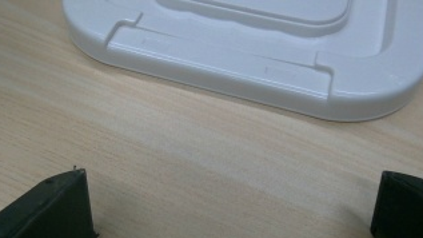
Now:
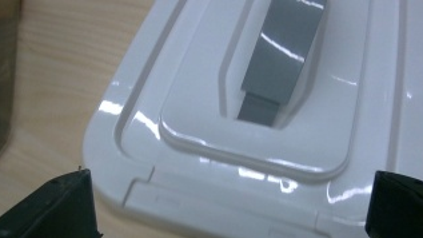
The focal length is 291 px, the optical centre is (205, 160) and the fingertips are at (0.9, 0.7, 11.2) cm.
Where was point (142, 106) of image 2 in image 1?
out of view
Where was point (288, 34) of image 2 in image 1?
out of view
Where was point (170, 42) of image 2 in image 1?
out of view
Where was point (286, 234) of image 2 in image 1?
[283, 72]
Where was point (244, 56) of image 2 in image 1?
out of view
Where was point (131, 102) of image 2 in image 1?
out of view
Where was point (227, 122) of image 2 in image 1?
out of view
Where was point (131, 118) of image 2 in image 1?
out of view
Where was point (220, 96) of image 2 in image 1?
out of view
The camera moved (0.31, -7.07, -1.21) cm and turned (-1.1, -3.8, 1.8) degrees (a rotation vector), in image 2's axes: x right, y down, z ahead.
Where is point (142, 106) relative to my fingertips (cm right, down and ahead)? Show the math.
Match in image 1: out of view, so can't triangulate
Depth ~ 16.3 cm
Right of the camera = (x - centre x) * depth / focal length = (142 - 205) * 16.3 / 291 = -3.5 cm
Down from the camera = (y - centre y) * depth / focal length = (106 - 160) * 16.3 / 291 = -3.0 cm
Offset = (right, down, depth) - fingertips = (-3.5, -3.0, 16.3) - (0.9, 0.7, 11.2) = (-4.4, -3.7, 5.1) cm
If I closed now, would that point be between the fingertips? no
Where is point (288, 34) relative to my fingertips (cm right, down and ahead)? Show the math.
Match in image 1: out of view, so can't triangulate
Depth ~ 14.2 cm
Right of the camera = (x - centre x) * depth / focal length = (288 - 205) * 14.2 / 291 = 4.1 cm
Down from the camera = (y - centre y) * depth / focal length = (34 - 160) * 14.2 / 291 = -6.1 cm
Offset = (right, down, depth) - fingertips = (4.1, -6.1, 14.2) - (0.9, 0.7, 11.2) = (3.2, -6.8, 3.0) cm
If I closed now, would that point be between the fingertips? no
